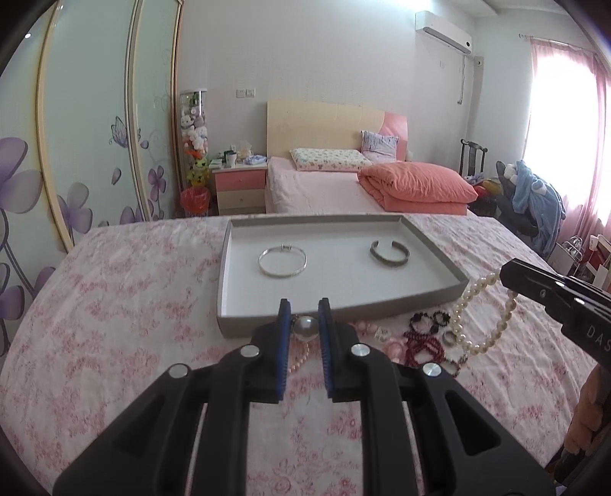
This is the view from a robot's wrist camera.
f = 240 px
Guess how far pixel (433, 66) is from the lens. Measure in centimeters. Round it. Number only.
180
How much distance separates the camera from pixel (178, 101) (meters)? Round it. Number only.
1.58
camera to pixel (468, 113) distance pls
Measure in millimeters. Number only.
2180
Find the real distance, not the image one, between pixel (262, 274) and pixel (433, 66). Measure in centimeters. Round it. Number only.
307
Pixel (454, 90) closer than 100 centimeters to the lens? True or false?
false
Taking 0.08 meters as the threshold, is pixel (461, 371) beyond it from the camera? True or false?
true
